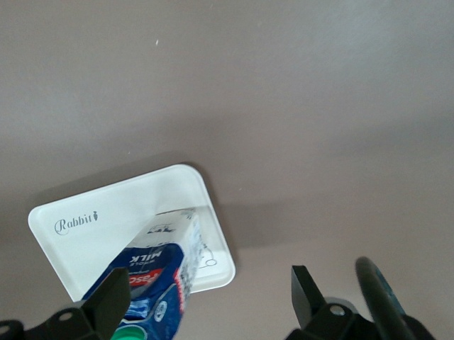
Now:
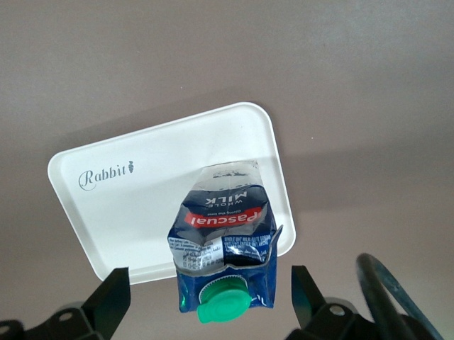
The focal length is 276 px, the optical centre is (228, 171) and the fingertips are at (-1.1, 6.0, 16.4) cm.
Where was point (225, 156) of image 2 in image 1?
[170, 206]
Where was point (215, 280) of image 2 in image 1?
[120, 327]
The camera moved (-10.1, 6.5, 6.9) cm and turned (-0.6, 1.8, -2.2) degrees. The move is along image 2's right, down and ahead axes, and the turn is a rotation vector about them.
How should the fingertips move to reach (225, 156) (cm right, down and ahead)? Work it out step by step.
Same point in image 1: (170, 206)
Lens distortion: small
With the camera's turn undone = (170, 206) rotated by (0.6, -1.8, 2.2) degrees = (160, 201)
Parallax in x = 160 - 225 = -65 px
Pixels from centre = 160 - 228 = -68 px
Depth = (focal length * move right - pixels from centre * move ahead) / parallax = (276 * (-10.1) - (-68) * 6.9) / (-65) = (-2787.6 - (-469.2)) / (-65) = -2318.4 / (-65) = 35.7 cm
Right of the camera = (x - centre x) * depth / focal length = (225 - 228) * 35.7 / 276 = -0.4 cm
Down from the camera = (y - centre y) * depth / focal length = (156 - 171) * 35.7 / 276 = -1.9 cm
Offset = (right, down, depth) - fingertips = (-0.4, -1.9, 35.7) - (-1.1, 6.0, 16.4) = (0.7, -7.9, 19.3) cm
Between the fingers? no
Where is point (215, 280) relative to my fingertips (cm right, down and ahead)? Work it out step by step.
Same point in image 1: (120, 327)
Lens distortion: small
With the camera's turn undone = (120, 327) rotated by (0.6, -1.8, 2.2) degrees = (105, 321)
Parallax in x = 105 - 215 = -110 px
Pixels from centre = 105 - 228 = -123 px
Depth = (focal length * move right - pixels from centre * move ahead) / parallax = (276 * (-10.1) - (-123) * 6.9) / (-110) = (-2787.6 - (-848.7)) / (-110) = -1938.9 / (-110) = 17.6 cm
Right of the camera = (x - centre x) * depth / focal length = (215 - 228) * 17.6 / 276 = -0.8 cm
Down from the camera = (y - centre y) * depth / focal length = (280 - 171) * 17.6 / 276 = 7.0 cm
Offset = (right, down, depth) - fingertips = (-0.8, 7.0, 17.6) - (-1.1, 6.0, 16.4) = (0.3, 1.0, 1.2) cm
Between the fingers? maybe
